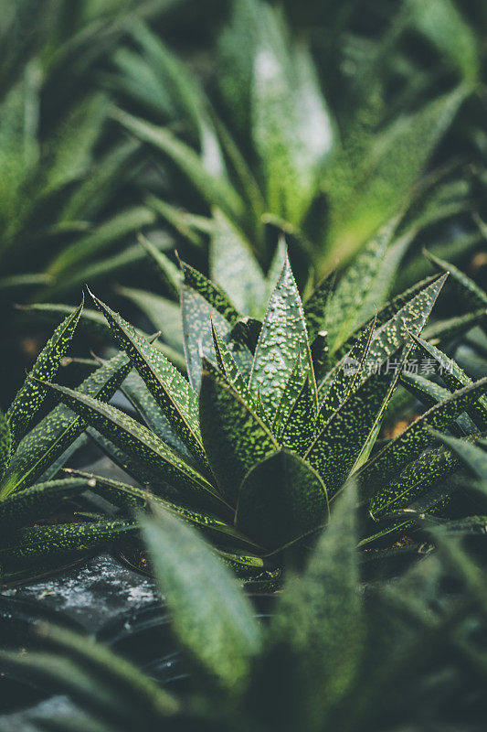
Of the spiky green leaf seen at (203, 601) and the aloe rosette seen at (281, 412), which one is farther from the camera?
A. the spiky green leaf B. the aloe rosette
B
Tell me the distance between the camera and the spotted leaf seen at (140, 445).
A. 8.4 inches B. 13.8 inches
B
So is the white speckled leaf seen at (280, 343) further from the camera than 20 inches, would you say?
A. No B. Yes
A
what is distance of the point at (238, 441) to the camera
A. 6.4 inches B. 13.4 inches
B
From the viewpoint of this shot, is the point at (121, 580) under 20 inches away?
A. No B. Yes
B
Please estimate how far the aloe rosette seen at (281, 412) lies from the spotted leaf seen at (140, 445).
A. 2.2 inches B. 0.7 inches C. 1.5 inches D. 1.0 inches
A
Compute the depth of the point at (280, 510) in camera coordinates.
A. 13.4 inches B. 48.3 inches C. 25.4 inches
A
